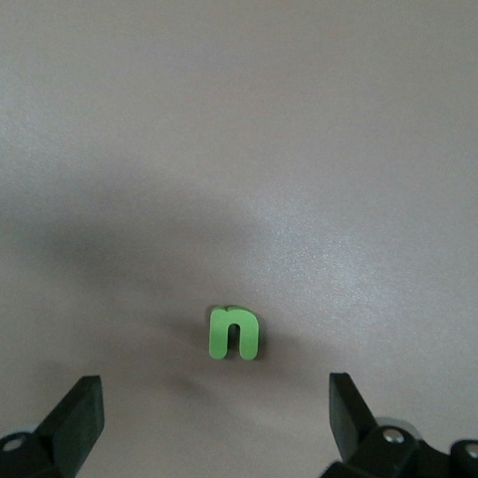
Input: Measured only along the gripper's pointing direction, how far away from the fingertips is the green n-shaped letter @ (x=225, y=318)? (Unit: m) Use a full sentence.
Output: The remaining forward travel before the fingers are even with the green n-shaped letter @ (x=225, y=318) is 0.023 meters.
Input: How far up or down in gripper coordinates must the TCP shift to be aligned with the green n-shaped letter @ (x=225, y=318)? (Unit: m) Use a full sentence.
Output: The up/down offset of the green n-shaped letter @ (x=225, y=318) from the tool axis, in the tool frame, is 0.020 meters up.
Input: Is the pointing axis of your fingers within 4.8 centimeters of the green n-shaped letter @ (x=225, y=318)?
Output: Yep.
